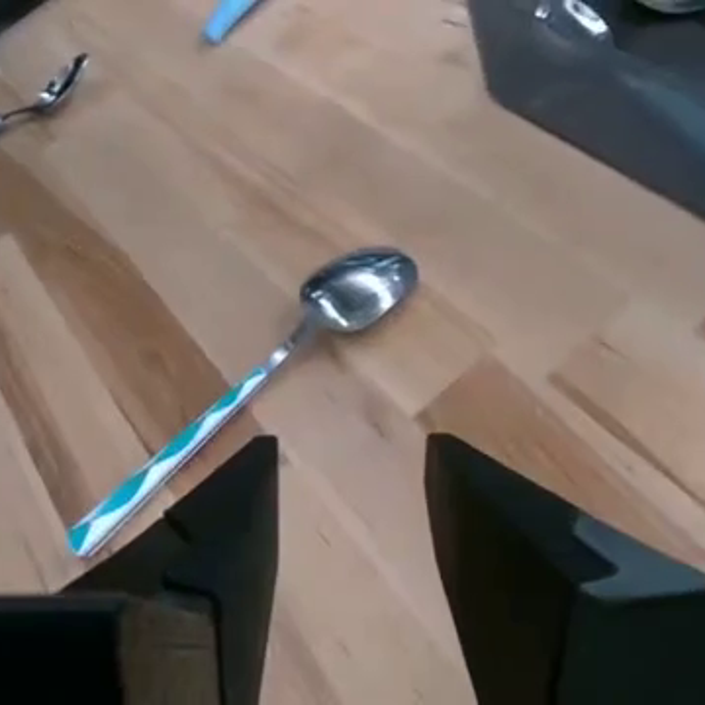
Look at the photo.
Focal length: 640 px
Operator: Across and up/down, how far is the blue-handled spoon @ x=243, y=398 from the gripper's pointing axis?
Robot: Left 1.2 inches and down 2.0 inches
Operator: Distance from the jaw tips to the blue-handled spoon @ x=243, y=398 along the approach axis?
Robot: About 5.4 inches
